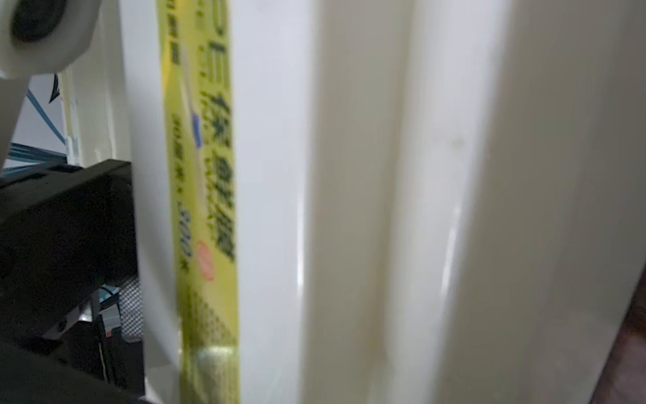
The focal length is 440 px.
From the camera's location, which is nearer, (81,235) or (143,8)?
(143,8)

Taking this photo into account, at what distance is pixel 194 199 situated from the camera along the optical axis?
3.64 inches

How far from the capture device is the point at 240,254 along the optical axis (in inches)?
3.15

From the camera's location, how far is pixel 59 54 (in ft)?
0.404

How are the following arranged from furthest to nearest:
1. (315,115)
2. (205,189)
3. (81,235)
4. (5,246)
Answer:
(81,235) → (5,246) → (205,189) → (315,115)

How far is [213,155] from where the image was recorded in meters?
0.081

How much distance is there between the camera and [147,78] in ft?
0.335

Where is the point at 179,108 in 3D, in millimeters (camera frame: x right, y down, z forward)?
(-27, -17, 89)

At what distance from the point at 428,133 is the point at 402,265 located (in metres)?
0.020

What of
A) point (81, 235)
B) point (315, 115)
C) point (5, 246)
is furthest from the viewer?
point (81, 235)

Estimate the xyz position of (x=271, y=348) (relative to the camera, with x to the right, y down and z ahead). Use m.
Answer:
(-0.008, 0.024, 0.077)

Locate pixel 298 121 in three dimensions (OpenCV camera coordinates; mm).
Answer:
(-3, -10, 57)

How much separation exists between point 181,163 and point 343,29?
0.174 feet

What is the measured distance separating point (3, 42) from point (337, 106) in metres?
0.089

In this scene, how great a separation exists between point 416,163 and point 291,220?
19mm

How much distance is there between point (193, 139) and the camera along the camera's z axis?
3.41 inches

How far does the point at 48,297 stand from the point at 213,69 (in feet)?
0.383

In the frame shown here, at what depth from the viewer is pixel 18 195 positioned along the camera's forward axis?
5.79 inches

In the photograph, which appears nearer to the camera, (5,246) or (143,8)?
(143,8)

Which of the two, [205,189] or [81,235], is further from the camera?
[81,235]

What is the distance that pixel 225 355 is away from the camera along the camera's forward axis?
0.303ft

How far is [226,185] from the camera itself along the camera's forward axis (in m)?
0.079
